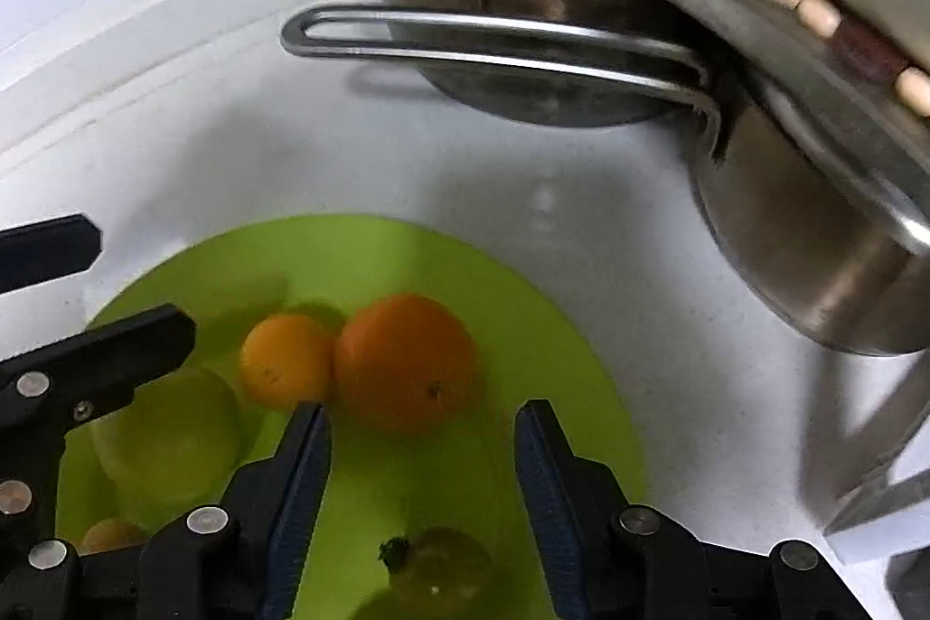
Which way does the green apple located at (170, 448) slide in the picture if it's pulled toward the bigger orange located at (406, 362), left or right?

right

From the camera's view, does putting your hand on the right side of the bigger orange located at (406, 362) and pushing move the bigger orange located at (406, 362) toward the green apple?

yes

